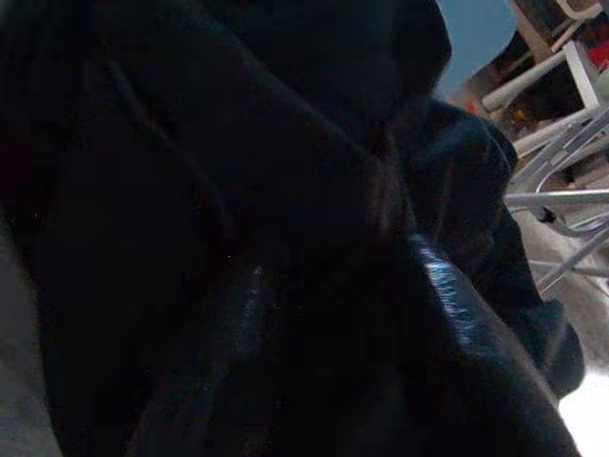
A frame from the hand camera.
**Question:** How far into the scene is the dark cloth located at <237, 191>, counting from the camera?
**Answer:** around 92 mm

**Question:** Less than 200 mm from the camera: is that where the point at <158, 229> is? Yes or no?
**Answer:** yes

**Question:** Estimate depth: the point at <244, 257>.
**Answer:** around 81 mm

**Question:** Guess how far the point at <390, 47> is from the lens.
**Answer:** around 108 mm

**Question:** Which is farther out, the point at <255, 295> or the point at <363, 41>?
**Answer:** the point at <363, 41>

**Question:** Compute the depth of the point at <223, 37> in camera coordinates.
**Answer:** around 88 mm

**Question:** How far off is the point at <462, 325> from whoever took this picture?
**Answer:** around 61 mm

